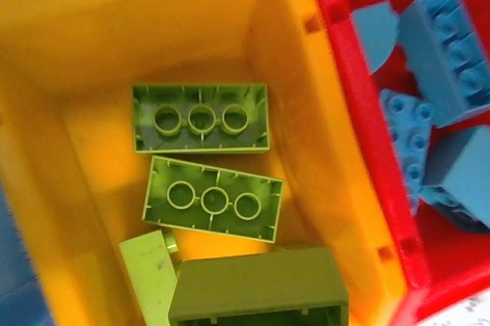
Operator: With one ping from a sonar on the camera, would it pick up the echo off the light green lego located at (191, 195) before the one off the green brick located at (259, 322)?
(a) no
(b) yes
Robot: a
Operator: For someone opposite the camera, to bring the green brick located at (259, 322) closer to the blue brick located at (438, 38), should I say move it to your left or right?
(a) right
(b) left
Robot: b
Operator: To find the green brick located at (259, 322) in the image after spotting the blue brick located at (438, 38), should I look left or right?
(a) right
(b) left
Robot: b
Operator: Would a depth camera at this viewpoint give the green brick located at (259, 322) a greater depth reading than the blue brick located at (438, 38)?
(a) yes
(b) no
Robot: b
Operator: Would a gripper starting at the left edge of the image have less or more risk of hitting the yellow bin located at (46, 59) than one at the right edge?
(a) more
(b) less
Robot: a
